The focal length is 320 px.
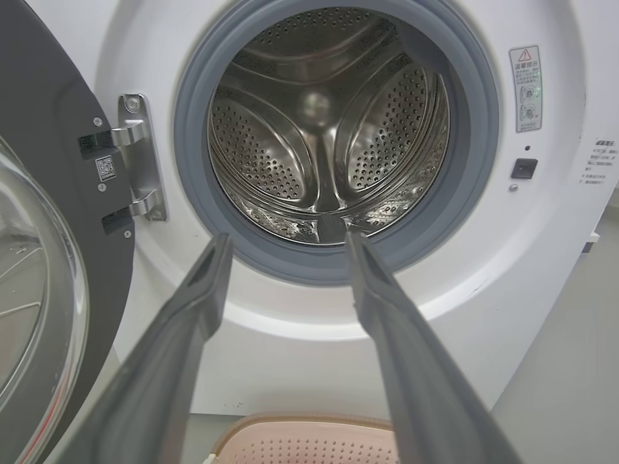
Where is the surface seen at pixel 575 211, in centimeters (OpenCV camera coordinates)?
(29.4, -2.2, 36.0)

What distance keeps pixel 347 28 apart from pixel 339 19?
0.030m

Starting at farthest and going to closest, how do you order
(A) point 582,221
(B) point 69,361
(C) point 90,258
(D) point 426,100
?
(D) point 426,100, (A) point 582,221, (C) point 90,258, (B) point 69,361

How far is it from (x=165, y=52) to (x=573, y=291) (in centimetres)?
113.4

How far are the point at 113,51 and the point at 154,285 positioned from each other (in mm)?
271

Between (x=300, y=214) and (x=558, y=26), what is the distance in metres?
0.598

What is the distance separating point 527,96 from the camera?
1.037 feet

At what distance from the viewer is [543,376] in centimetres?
68.5

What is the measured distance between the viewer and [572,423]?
598mm

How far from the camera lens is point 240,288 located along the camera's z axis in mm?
436

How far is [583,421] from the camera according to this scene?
601 millimetres

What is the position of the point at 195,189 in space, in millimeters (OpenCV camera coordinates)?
(-132, -49, 360)

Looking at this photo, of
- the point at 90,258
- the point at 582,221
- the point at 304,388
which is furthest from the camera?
the point at 304,388

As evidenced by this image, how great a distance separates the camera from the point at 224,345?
46.4cm

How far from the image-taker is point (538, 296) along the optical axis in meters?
0.423

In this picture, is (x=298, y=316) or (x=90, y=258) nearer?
(x=90, y=258)

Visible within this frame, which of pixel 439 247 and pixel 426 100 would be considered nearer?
pixel 439 247

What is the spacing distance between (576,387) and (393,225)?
1.875 ft

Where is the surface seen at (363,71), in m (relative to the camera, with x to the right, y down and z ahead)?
(0.108, -0.325, 0.646)

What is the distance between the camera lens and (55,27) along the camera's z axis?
0.261 meters

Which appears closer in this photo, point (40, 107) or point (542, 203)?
point (40, 107)

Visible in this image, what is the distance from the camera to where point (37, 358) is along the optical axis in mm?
234

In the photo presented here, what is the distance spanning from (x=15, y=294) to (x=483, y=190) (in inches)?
18.10
